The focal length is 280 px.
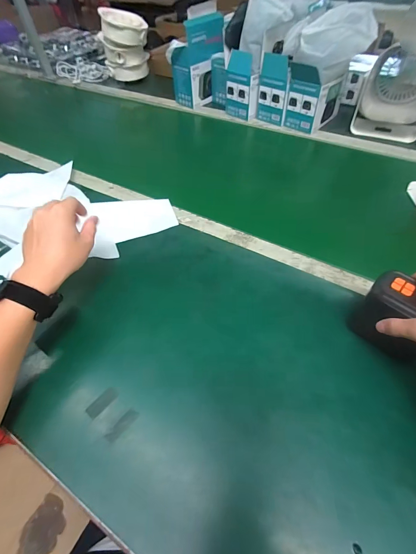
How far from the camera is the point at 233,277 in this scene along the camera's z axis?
45.1 cm

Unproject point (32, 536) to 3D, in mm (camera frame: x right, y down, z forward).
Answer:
(-527, 781, 844)

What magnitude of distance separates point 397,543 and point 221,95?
994mm

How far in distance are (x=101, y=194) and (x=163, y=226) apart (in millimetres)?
186

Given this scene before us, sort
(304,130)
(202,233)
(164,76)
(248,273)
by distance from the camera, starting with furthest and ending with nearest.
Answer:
(164,76) → (304,130) → (202,233) → (248,273)

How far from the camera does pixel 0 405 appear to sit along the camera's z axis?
30.2cm

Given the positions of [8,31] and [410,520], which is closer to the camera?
[410,520]

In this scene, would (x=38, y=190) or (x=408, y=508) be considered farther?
(x=38, y=190)

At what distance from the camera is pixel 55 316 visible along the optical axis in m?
0.418

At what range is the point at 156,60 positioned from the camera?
1.023m

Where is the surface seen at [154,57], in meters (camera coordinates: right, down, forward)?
(-0.196, -0.799, 1.021)

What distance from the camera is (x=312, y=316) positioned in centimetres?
40.5

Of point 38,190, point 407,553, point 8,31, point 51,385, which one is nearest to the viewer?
point 407,553

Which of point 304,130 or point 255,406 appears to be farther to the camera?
point 304,130

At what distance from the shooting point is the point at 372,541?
0.851 ft

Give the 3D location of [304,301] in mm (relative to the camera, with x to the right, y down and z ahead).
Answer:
(144, 36, 419)

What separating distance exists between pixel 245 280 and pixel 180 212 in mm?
213

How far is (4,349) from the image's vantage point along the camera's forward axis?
11.83 inches

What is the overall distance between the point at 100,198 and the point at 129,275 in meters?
0.238

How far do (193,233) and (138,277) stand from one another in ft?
0.440

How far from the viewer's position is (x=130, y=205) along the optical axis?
56.7 centimetres

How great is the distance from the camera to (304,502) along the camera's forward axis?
287mm

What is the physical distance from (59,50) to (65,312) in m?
1.332
